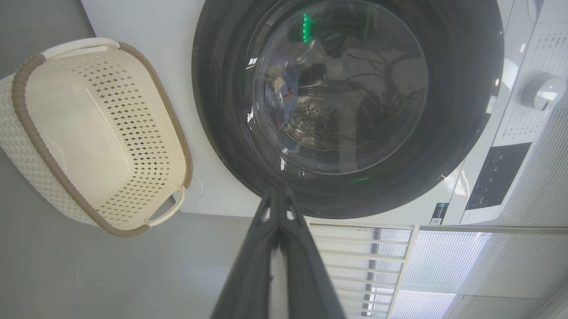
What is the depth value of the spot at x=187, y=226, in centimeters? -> 67.8
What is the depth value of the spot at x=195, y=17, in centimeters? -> 34.3
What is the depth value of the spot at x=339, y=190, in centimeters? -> 42.1
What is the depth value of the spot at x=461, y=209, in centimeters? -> 41.9
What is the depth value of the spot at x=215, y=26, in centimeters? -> 32.0
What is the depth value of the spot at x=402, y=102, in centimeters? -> 36.3
